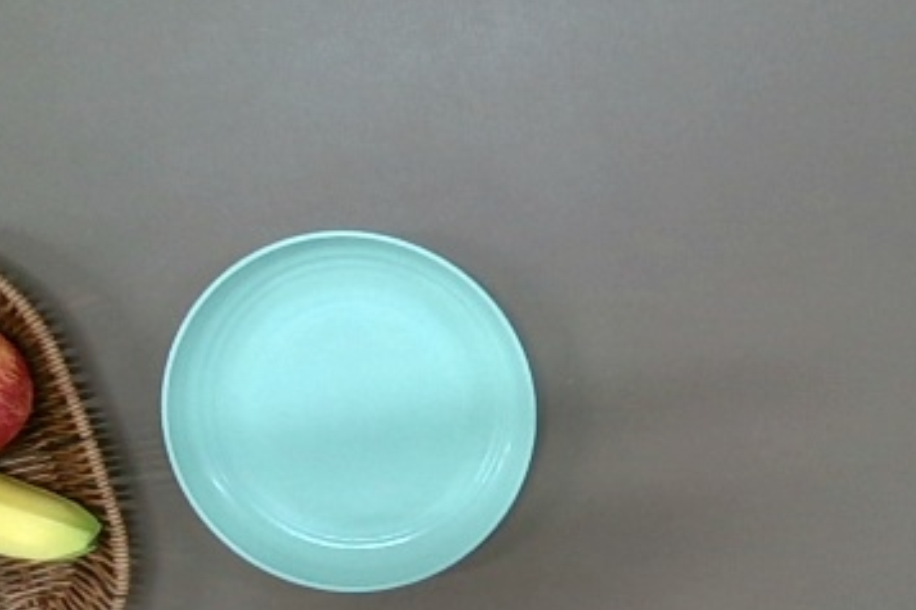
Would you mind estimating how wide the plate at (347,388) is, in cm?
Roughly 19.8 cm
How far is the plate at (347,388) from me, looking through this camera, in cm?
Roughly 54.7 cm
